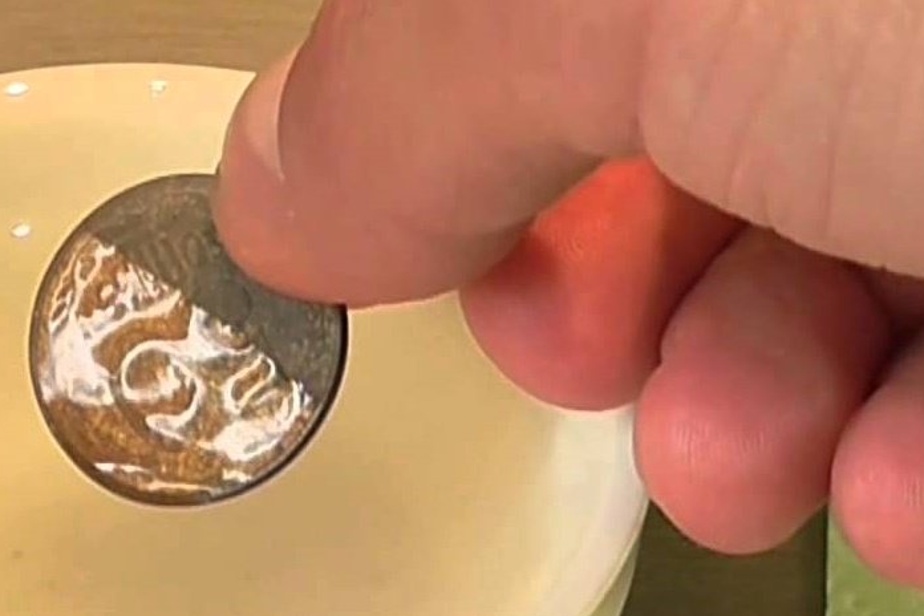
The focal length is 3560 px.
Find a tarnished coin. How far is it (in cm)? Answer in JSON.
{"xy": [175, 353], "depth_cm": 31.4}
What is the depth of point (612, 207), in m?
0.29
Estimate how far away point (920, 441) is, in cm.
27.6
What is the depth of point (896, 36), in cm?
23.0
